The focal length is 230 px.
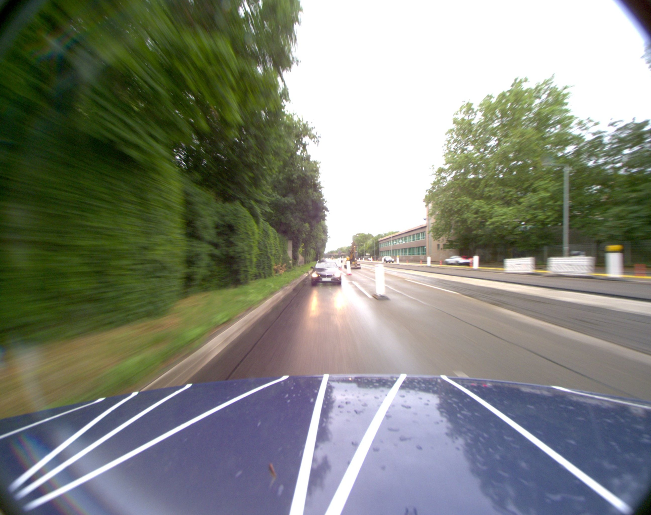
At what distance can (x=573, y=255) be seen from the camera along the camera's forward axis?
2484cm

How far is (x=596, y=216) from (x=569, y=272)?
17399mm

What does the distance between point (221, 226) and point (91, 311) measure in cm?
753

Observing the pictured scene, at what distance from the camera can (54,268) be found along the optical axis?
3.72m

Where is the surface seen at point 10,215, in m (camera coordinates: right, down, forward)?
(-4.68, -0.66, 3.38)

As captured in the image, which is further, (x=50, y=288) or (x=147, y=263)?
(x=147, y=263)

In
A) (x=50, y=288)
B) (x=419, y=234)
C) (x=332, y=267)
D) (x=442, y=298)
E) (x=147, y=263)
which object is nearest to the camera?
(x=50, y=288)

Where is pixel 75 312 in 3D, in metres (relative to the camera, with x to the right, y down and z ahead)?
(-4.40, 0.91, 4.01)

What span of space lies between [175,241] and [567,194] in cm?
3939

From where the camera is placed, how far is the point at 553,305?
23.2ft

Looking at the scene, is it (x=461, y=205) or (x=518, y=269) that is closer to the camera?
(x=518, y=269)

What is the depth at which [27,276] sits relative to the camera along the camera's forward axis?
343 cm

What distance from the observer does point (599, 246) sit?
24754 mm

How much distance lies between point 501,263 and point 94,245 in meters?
43.8

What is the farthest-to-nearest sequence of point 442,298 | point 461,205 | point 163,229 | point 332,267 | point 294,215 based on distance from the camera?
point 461,205
point 294,215
point 332,267
point 442,298
point 163,229

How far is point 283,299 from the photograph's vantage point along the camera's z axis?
9.59 m

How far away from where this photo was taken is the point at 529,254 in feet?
99.7

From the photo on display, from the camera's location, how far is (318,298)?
382 inches

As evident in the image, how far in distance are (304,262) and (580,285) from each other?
132ft

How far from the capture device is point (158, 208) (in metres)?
5.60

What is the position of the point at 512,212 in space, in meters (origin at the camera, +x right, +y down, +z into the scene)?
(21.96, -5.57, 27.02)

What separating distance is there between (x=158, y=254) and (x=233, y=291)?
5886mm

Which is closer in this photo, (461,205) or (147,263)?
(147,263)
